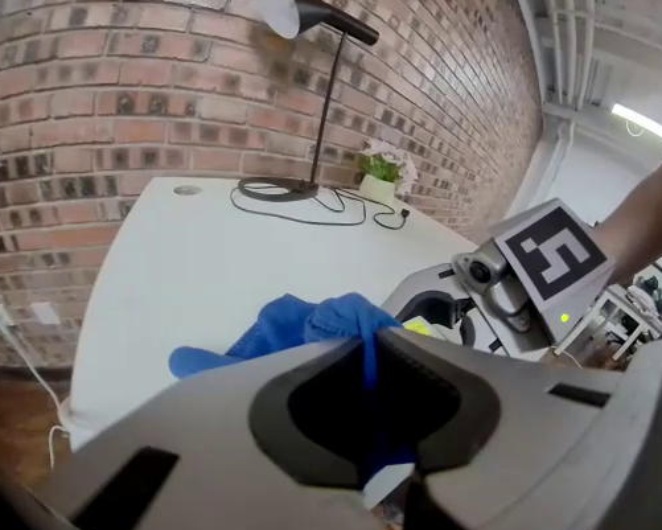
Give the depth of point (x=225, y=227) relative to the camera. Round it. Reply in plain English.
Approximately 0.29 m.
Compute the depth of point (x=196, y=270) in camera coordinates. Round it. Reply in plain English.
Maybe 0.21 m.
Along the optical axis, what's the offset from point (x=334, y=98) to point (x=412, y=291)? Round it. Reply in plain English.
Estimated -0.28 m.
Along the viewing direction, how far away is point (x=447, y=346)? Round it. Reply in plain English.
It's 0.08 m away.
